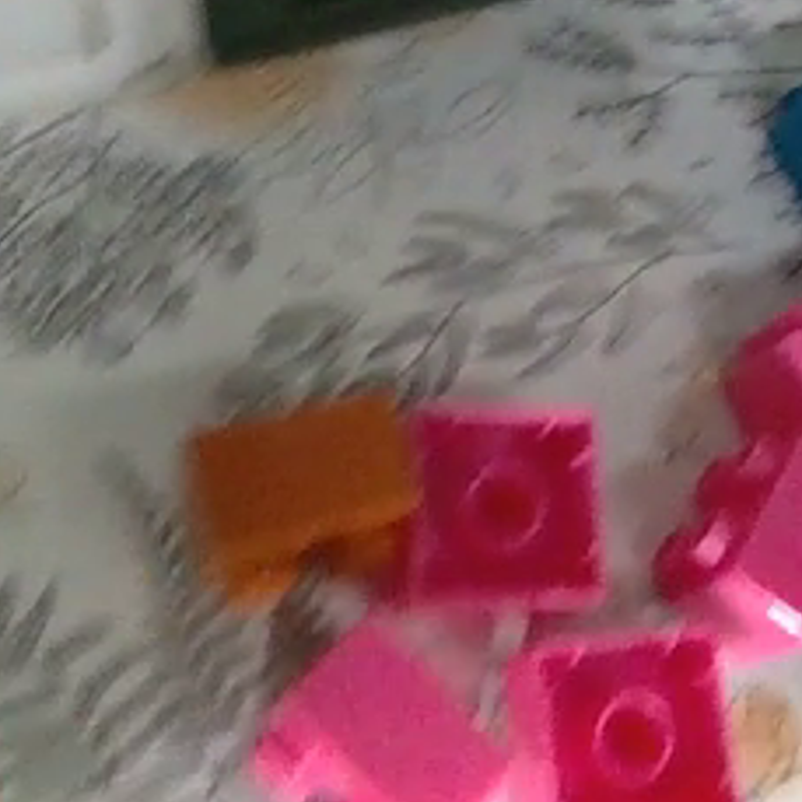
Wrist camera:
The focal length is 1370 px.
**Question:** Which side of the orange-brown brick at column 292, row 492 is the inner side, facing the magenta brick at column 618, row 712, in the image, left or right?
**Answer:** right

**Question:** Would moving the magenta brick at column 618, row 712 a bit to the left, as the camera sees it, bring it sideways closer to the pink brick at column 369, row 744?
**Answer:** yes

